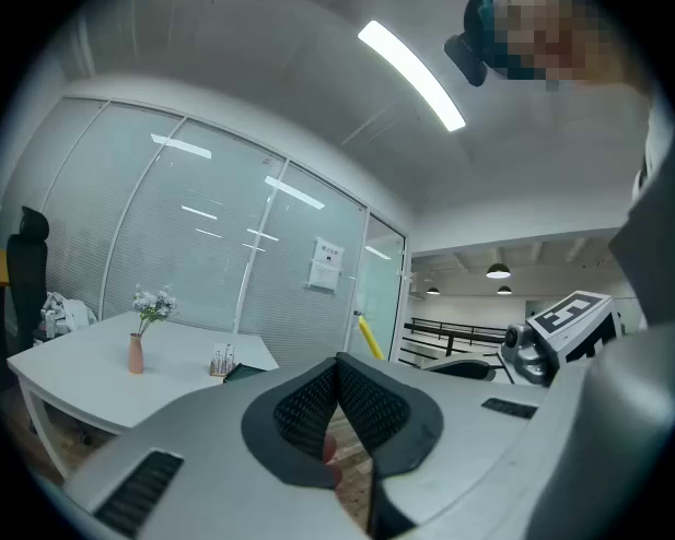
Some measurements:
Query: In three-dimensional space, how far apart are point (304, 249) and point (428, 251)?
A: 10.6 ft B: 6.2 ft
Result: B: 6.2 ft
Query: How far does the camera sit from point (428, 251)?
A: 7.7 ft B: 11.8 ft
Result: A: 7.7 ft
Query: Point (304, 249) and point (388, 135): which of them is farther from the lens?
A: point (388, 135) B: point (304, 249)
Result: A: point (388, 135)
Query: Work out how far point (288, 350) is from the camera's viewpoint.
A: 9.3 ft B: 4.5 ft
Result: B: 4.5 ft
Query: Determine the additional camera distance of point (495, 271) over point (388, 184).
A: 0.5 ft B: 1.9 ft C: 1.3 ft D: 0.8 ft
Result: C: 1.3 ft
Query: Find the distance between point (212, 227) and the camera.
A: 3.6 ft B: 20.1 ft C: 11.3 ft D: 6.3 ft
Result: A: 3.6 ft
Query: Next, the distance between point (388, 184) and point (388, 135).
A: 2.5 ft B: 7.4 ft C: 12.7 ft D: 4.3 ft
Result: A: 2.5 ft
